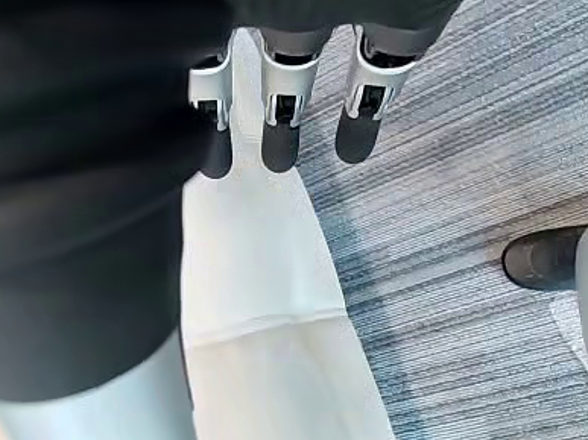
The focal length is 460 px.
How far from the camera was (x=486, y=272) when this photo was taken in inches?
22.35

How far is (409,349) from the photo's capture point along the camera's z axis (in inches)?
23.55

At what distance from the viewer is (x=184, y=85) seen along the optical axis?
0.208ft

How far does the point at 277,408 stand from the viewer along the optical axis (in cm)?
33.1

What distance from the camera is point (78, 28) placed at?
48 mm

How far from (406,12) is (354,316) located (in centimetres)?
55.7

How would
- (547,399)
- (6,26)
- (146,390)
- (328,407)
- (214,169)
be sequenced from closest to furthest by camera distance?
1. (6,26)
2. (146,390)
3. (214,169)
4. (328,407)
5. (547,399)

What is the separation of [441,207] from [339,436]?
1.009ft

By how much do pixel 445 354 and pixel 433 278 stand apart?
0.093m

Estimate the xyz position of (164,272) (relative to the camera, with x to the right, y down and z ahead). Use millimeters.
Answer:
(-20, 8, 69)

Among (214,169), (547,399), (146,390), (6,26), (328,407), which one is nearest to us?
(6,26)

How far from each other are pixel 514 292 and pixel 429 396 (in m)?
0.164

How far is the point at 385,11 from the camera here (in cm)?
9.1

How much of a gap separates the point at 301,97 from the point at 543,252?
1.381 feet

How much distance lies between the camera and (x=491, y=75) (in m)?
0.567

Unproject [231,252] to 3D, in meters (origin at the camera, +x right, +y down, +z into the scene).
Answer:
(-0.050, 0.026, 0.364)

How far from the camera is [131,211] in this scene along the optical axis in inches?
2.37

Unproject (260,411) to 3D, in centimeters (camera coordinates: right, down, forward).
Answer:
(-2.3, 13.2, 31.8)

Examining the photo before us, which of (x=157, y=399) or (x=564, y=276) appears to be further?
(x=564, y=276)

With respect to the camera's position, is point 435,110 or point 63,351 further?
point 435,110

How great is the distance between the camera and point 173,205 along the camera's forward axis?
6.8cm

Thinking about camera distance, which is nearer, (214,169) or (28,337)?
(28,337)

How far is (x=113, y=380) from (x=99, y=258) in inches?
0.73
